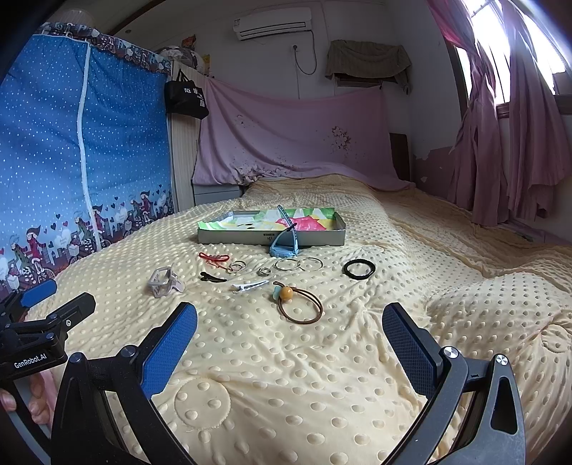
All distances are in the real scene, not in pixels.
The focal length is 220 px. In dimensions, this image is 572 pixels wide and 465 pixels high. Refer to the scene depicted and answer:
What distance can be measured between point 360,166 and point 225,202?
4.302 feet

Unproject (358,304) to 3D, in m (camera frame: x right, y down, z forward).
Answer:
(0.095, 0.085, 0.278)

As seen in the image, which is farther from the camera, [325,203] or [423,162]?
[423,162]

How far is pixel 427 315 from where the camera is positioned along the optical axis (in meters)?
0.273

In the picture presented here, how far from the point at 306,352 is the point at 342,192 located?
1.125 metres

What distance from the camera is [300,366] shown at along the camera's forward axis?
0.611 feet

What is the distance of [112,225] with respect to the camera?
2.764 ft

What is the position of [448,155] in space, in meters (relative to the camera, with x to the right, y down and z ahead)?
(1.065, -0.572, 1.088)

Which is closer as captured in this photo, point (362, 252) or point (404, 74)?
point (362, 252)

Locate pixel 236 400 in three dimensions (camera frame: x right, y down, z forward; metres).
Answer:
(-0.040, 0.123, 0.135)

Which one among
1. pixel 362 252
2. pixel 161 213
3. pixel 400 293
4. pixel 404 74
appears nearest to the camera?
pixel 400 293

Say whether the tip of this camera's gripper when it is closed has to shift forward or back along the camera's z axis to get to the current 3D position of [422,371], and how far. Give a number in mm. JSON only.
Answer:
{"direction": "back", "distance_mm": 69}

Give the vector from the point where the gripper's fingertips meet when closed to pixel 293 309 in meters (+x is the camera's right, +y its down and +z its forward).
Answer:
(0.006, 0.052, 0.147)

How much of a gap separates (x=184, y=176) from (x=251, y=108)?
89.0cm

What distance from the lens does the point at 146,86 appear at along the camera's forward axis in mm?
936

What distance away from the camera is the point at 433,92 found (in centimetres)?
107.0

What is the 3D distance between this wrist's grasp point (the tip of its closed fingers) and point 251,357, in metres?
0.107

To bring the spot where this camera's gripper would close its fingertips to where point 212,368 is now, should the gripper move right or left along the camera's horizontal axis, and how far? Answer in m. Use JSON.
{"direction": "left", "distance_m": 0.068}

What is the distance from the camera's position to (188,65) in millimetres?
1337

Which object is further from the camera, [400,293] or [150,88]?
[150,88]

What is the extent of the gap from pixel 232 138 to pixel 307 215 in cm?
144.5

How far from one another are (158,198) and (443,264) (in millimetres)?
1464

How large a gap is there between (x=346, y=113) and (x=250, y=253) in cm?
183.2

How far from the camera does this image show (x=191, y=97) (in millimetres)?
1229

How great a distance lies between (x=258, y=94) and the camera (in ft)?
5.769

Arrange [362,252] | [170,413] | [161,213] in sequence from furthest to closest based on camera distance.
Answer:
[161,213] → [362,252] → [170,413]

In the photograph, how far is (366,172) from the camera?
5.657 feet
